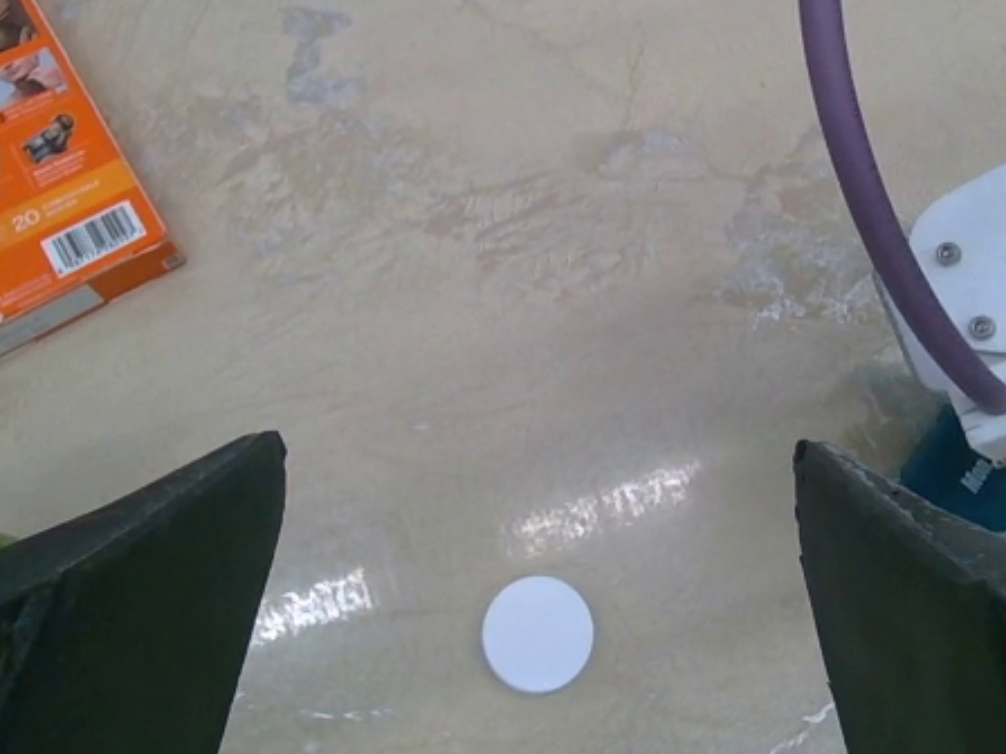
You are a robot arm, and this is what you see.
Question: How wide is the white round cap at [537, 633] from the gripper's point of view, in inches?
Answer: 1.5 inches

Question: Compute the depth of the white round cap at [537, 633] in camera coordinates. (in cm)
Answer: 30.8 centimetres

